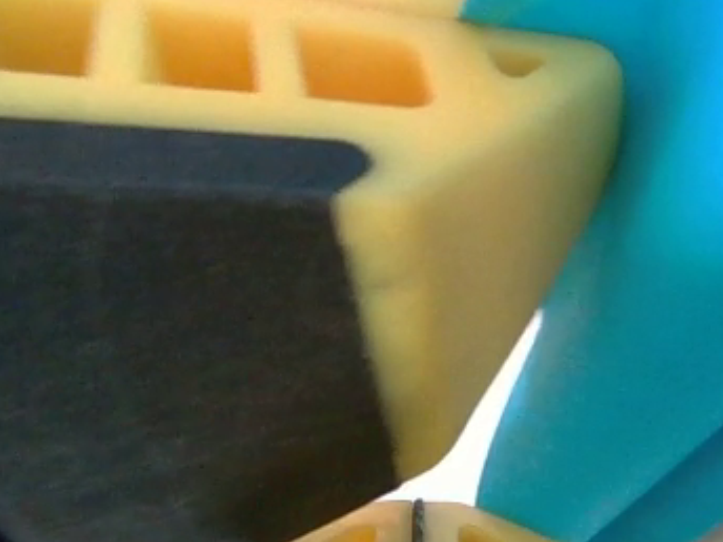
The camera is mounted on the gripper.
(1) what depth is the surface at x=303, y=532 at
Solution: 7.7 centimetres.
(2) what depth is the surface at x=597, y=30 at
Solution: 7.3 centimetres.
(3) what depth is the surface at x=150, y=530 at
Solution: 7.0 centimetres.
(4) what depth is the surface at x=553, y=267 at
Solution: 7.6 centimetres.
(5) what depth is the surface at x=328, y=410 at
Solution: 6.3 centimetres.
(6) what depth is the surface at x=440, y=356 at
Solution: 6.2 centimetres.
